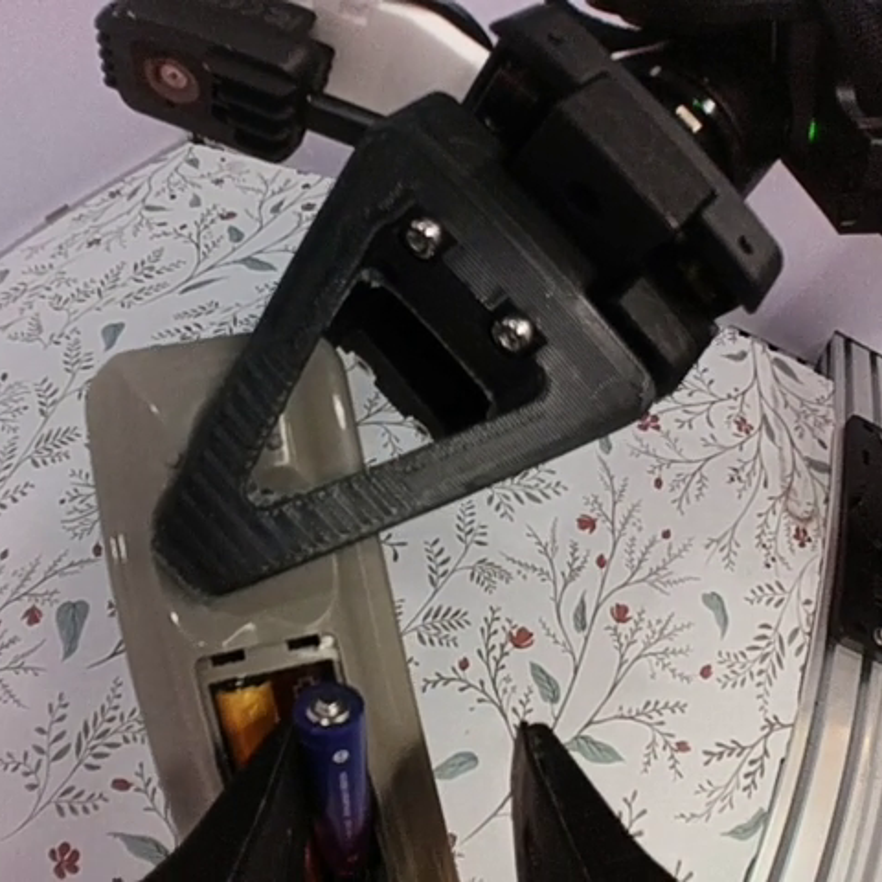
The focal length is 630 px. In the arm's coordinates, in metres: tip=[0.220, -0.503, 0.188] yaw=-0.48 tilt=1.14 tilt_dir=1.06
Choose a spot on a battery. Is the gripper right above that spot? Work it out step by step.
Battery: pixel (329, 708)
Going straight down, the gripper lands at: (407, 764)
Offset right in the image ≈ -0.013 m
Offset up in the image ≈ 0.003 m
Image right, in the arm's axes = (cos(yaw), sin(yaw)) = (cos(-0.48), sin(-0.48)) = (0.887, -0.462)
Image up, in the arm's axes = (-sin(yaw), cos(yaw)) = (0.462, 0.887)
Move = offset right × image right + offset up × image up = -0.013 × (0.887, -0.462) + 0.003 × (0.462, 0.887) = (-0.010, 0.009) m
Goal = tip + move = (0.220, -0.503) + (-0.010, 0.009) = (0.210, -0.494) m
Distance to move = √((-0.010)² + 0.009²) = 0.013 m
Lined up (within 0.02 m)? 0.013 < 0.02, so yes
